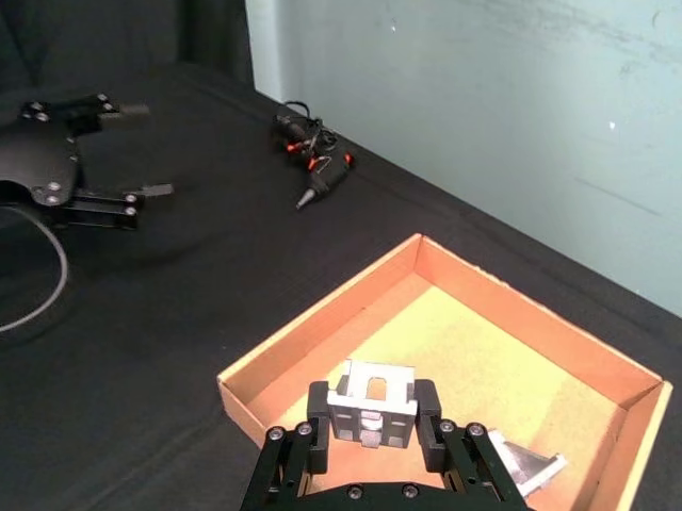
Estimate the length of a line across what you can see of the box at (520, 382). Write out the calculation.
True size: about 23.4 cm
Opposite edges: (283, 326), (662, 416)
Apparent size = sqrt((662 - 283)^2 + (416 - 326)^2) = 390 px
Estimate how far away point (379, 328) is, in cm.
32.5
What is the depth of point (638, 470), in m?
0.220
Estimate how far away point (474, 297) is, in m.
0.341
